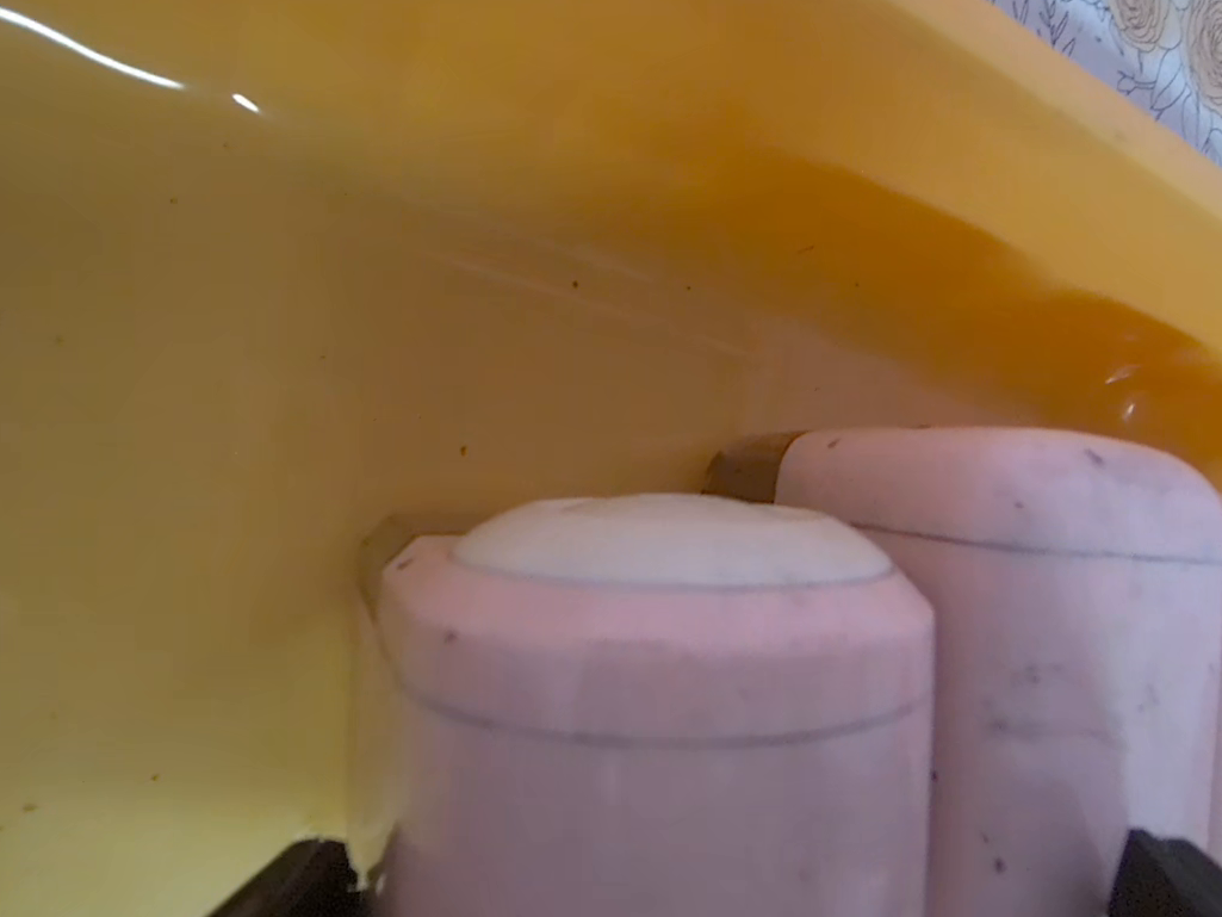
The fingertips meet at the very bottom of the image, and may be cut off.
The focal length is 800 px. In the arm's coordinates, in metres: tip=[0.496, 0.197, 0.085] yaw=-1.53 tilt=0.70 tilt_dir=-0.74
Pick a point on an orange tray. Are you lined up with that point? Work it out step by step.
Orange tray: at (97, 292)
Where the gripper would land if lowered straight down: (735, 896)
Offset right in the picture ≈ -0.069 m
Offset up in the picture ≈ 0.069 m
Picture right, in the arm's axes = (cos(yaw), sin(yaw)) = (cos(-1.53), sin(-1.53)) = (0.041, -0.999)
Picture up, in the arm's axes = (-sin(yaw), cos(yaw)) = (0.999, 0.041)
Move = offset right × picture right + offset up × picture up = -0.069 × (0.041, -0.999) + 0.069 × (0.999, 0.041) = (0.066, 0.072) m
New position = tip + move = (0.496, 0.197) + (0.066, 0.072) = (0.562, 0.269) m
Distance to move = √(0.066² + 0.072²) = 0.098 m
Lined up (within 0.02 m)? 0.098 ≥ 0.02, so no
